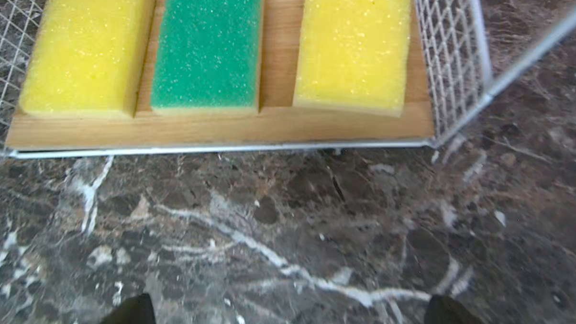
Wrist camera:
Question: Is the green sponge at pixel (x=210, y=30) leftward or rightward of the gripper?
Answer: left

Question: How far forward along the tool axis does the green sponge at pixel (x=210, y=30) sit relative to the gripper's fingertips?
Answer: 16.1 centimetres

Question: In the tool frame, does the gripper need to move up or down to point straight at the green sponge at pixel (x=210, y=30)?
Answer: up

